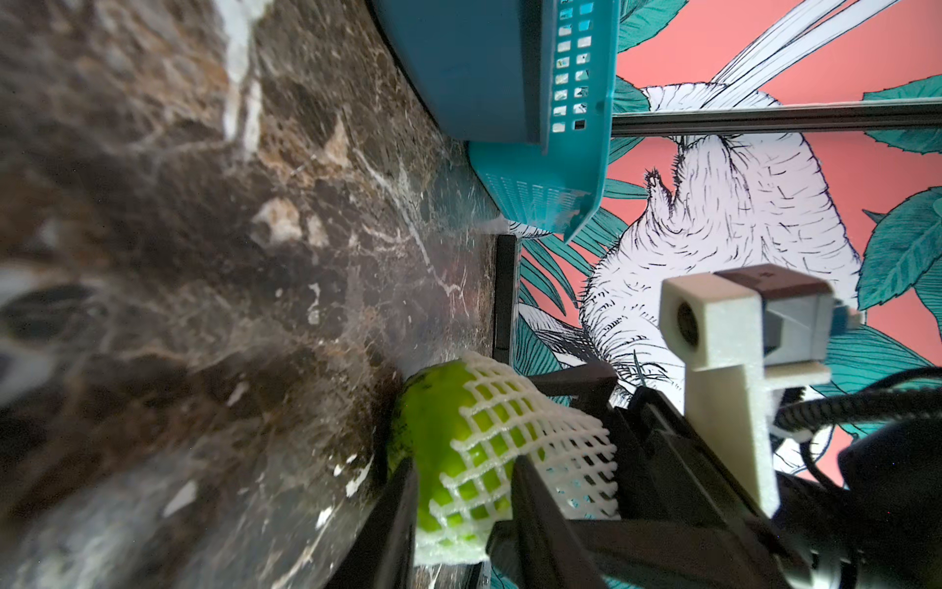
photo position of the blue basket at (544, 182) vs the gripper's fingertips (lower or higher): higher
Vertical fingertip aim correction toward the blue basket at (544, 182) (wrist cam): up
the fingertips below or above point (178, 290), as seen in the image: below
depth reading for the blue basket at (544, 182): 25.9 cm
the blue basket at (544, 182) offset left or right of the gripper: right 6.4 cm
